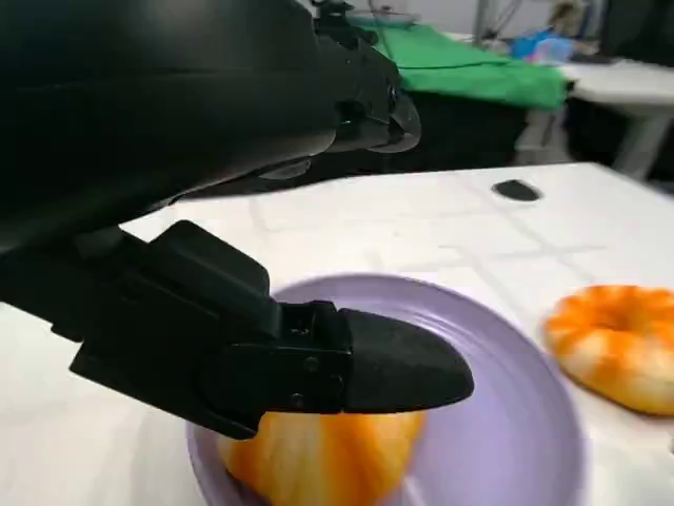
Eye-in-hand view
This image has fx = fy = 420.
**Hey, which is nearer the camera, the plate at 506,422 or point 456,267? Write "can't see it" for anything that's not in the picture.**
Should be the plate at 506,422.

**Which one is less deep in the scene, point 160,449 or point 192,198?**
Point 160,449 is in front.

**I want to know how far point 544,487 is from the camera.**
Looks like 7.8 inches.

